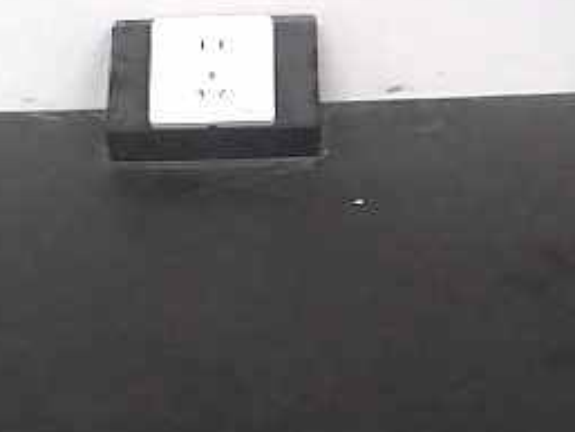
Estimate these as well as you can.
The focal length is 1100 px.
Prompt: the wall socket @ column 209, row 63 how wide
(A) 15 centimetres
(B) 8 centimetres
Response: B

